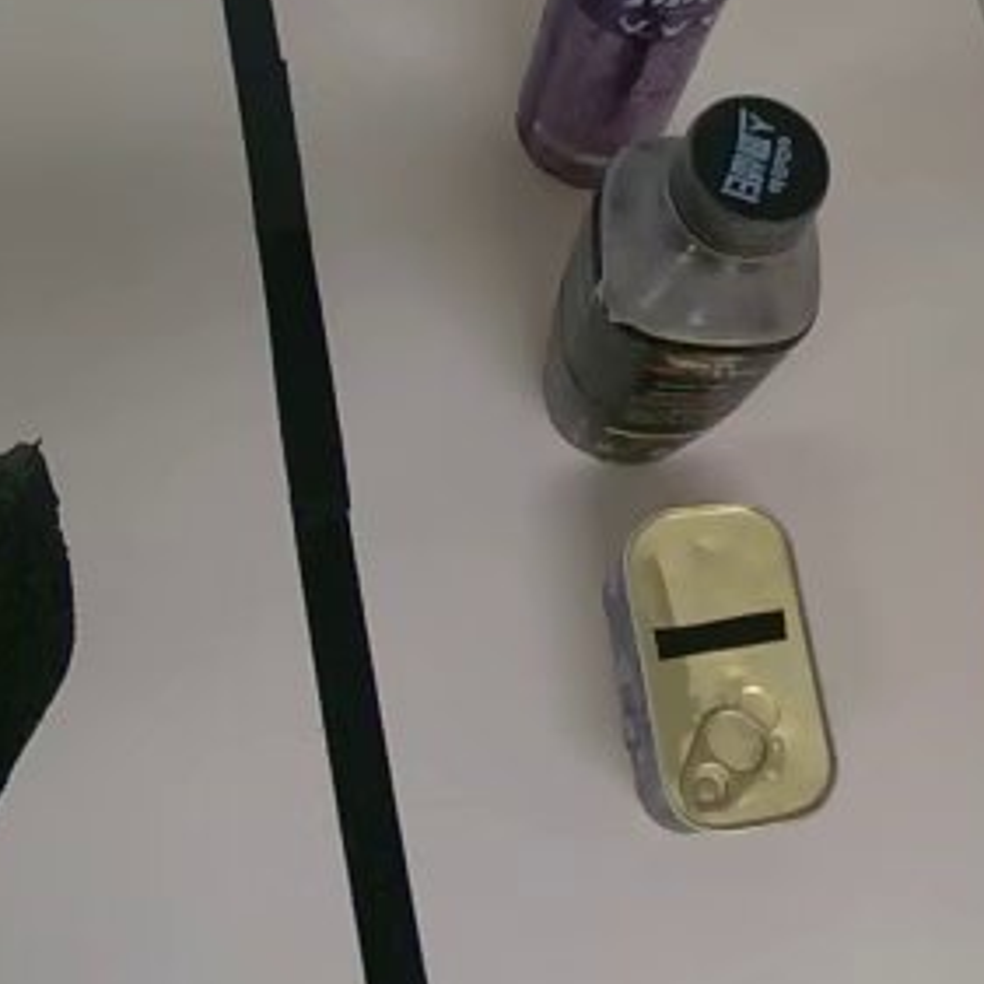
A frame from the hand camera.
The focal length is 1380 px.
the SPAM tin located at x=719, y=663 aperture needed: 62 mm
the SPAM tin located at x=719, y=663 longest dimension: 99 mm
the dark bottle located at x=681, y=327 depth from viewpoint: 384 mm
